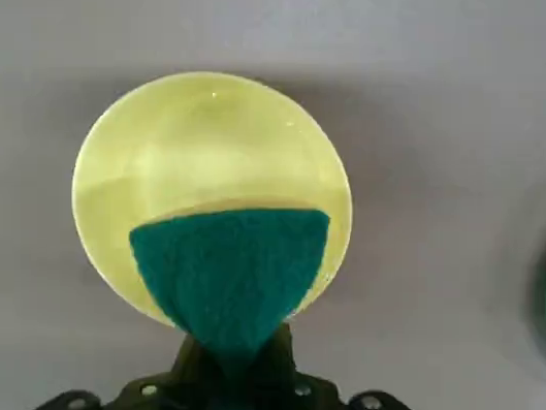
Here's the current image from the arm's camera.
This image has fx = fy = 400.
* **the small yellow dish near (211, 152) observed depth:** 197 millimeters
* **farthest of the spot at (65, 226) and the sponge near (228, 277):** the spot at (65, 226)
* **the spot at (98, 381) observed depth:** 260 millimeters
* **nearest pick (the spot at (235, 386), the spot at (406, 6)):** the spot at (235, 386)
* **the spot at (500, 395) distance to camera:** 254 millimeters
